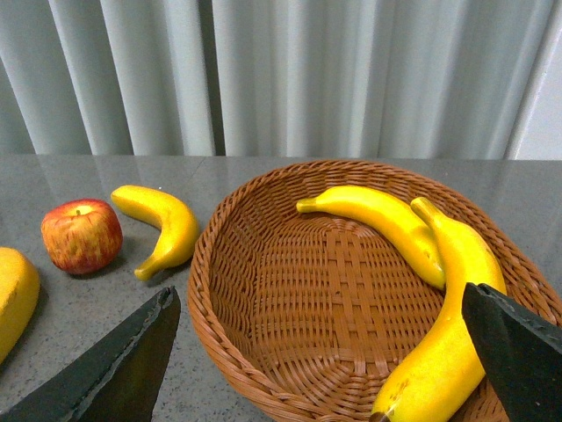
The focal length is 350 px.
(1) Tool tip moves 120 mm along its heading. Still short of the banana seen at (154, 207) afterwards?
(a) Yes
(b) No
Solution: a
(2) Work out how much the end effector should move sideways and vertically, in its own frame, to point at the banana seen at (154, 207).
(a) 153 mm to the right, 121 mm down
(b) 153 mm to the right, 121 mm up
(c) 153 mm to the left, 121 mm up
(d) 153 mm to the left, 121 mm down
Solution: d
